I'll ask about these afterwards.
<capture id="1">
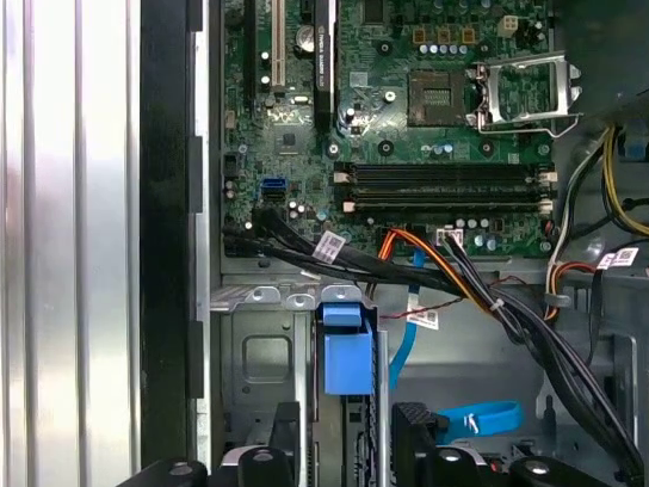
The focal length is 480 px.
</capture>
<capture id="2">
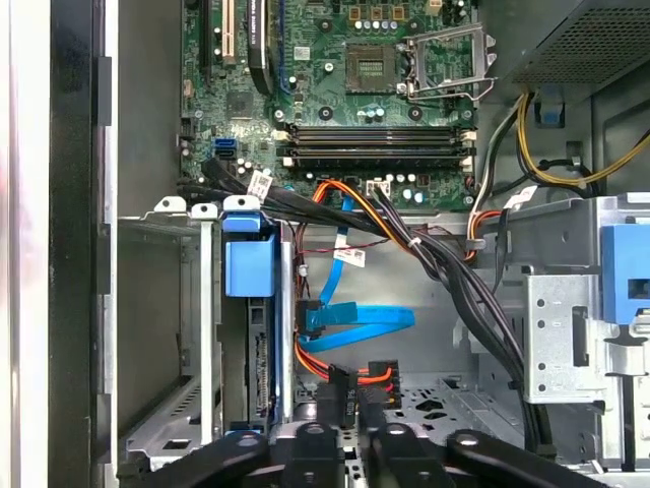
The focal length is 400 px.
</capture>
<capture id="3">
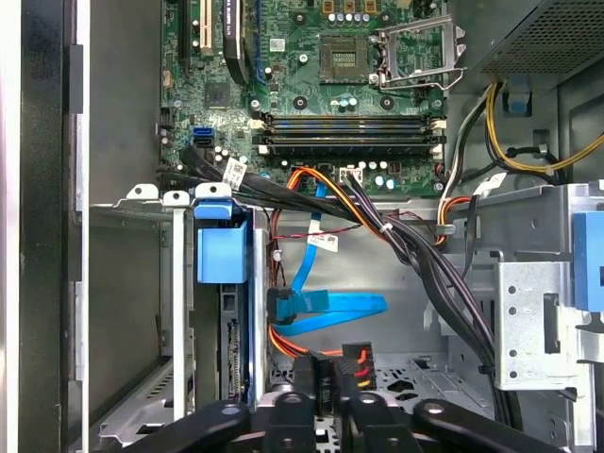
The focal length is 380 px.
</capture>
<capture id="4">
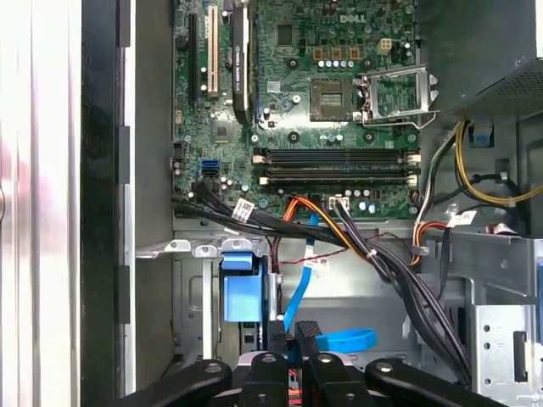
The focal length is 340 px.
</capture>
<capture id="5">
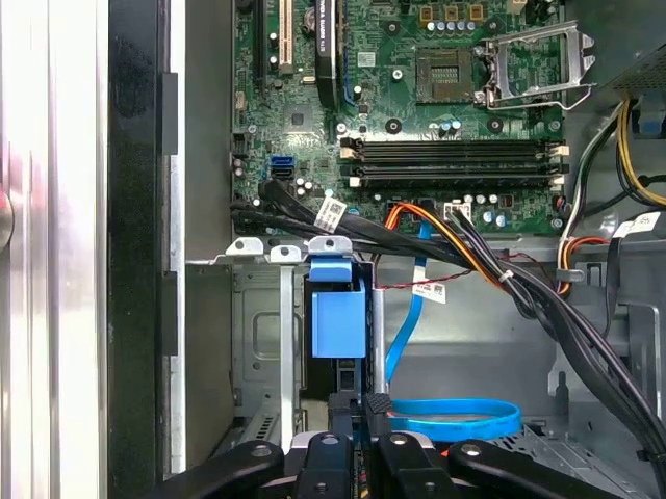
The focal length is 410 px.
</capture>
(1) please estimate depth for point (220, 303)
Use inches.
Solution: 11.2 inches
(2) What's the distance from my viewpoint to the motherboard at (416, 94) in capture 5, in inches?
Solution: 12.0 inches
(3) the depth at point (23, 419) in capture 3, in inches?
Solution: 6.3 inches
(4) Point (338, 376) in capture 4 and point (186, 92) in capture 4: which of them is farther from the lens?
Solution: point (186, 92) in capture 4
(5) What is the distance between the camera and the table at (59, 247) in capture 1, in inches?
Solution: 14.2 inches
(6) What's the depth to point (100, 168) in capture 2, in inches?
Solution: 7.1 inches
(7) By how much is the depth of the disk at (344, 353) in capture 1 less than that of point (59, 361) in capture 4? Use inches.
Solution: 5.7 inches
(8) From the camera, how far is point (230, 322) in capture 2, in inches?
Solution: 7.7 inches
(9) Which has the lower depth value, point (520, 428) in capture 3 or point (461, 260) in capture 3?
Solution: point (520, 428) in capture 3
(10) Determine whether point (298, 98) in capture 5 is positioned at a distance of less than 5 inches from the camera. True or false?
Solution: false
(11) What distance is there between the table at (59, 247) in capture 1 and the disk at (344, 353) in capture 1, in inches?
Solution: 10.5 inches
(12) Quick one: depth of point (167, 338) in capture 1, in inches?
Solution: 7.4 inches
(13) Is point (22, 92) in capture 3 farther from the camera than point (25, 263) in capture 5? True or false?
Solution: false
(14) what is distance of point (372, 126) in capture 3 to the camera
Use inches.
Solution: 12.3 inches
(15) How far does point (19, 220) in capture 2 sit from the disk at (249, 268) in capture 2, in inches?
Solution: 11.1 inches
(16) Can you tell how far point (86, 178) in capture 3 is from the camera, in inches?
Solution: 6.7 inches
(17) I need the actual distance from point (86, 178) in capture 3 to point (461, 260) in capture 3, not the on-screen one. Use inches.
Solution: 9.6 inches
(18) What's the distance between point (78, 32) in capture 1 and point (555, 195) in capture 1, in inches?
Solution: 14.9 inches
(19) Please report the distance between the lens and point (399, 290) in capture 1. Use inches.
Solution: 14.2 inches
